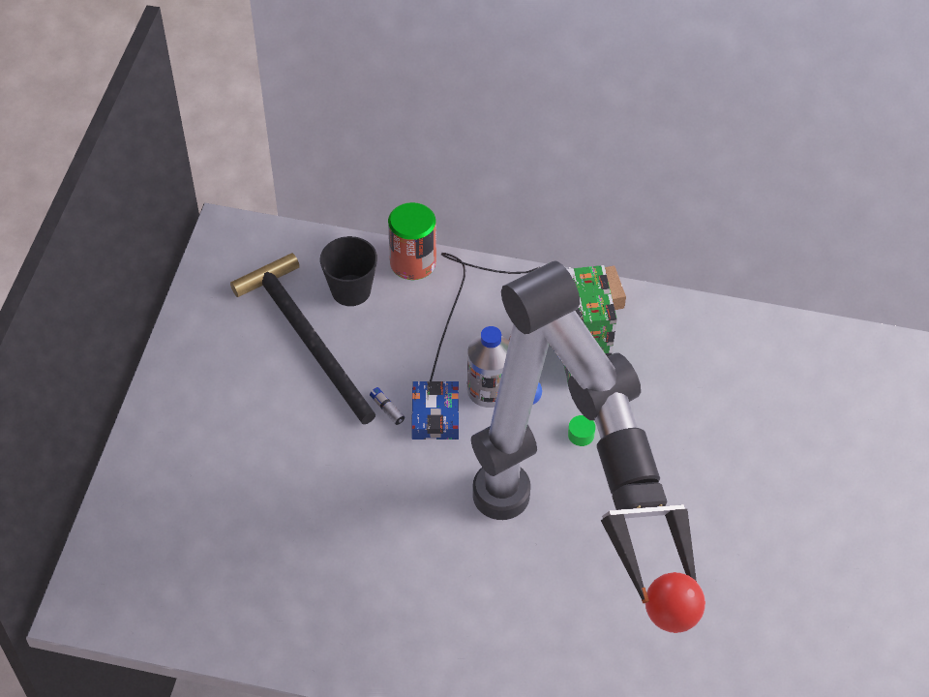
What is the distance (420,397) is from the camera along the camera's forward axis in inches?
96.53

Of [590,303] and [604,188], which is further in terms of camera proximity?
[604,188]

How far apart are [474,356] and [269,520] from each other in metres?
0.378

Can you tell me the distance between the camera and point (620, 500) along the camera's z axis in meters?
2.009

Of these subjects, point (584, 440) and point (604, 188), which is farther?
point (604, 188)

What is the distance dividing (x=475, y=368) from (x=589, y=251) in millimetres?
784

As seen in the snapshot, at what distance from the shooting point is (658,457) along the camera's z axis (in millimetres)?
2430

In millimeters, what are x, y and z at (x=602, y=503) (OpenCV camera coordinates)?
(199, 224, 2383)

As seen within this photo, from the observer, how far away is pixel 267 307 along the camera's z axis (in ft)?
8.473

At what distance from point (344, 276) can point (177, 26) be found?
1805 millimetres

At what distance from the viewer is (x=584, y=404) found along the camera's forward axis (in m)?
2.080

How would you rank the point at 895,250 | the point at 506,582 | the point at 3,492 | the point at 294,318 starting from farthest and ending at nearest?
the point at 895,250 → the point at 294,318 → the point at 506,582 → the point at 3,492

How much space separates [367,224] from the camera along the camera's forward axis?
10.533ft

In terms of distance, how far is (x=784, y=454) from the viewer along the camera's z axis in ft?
7.987

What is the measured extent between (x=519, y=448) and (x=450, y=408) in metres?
0.220

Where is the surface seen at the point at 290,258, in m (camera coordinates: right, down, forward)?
(-0.274, -0.141, 2.605)

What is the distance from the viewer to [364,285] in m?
2.538
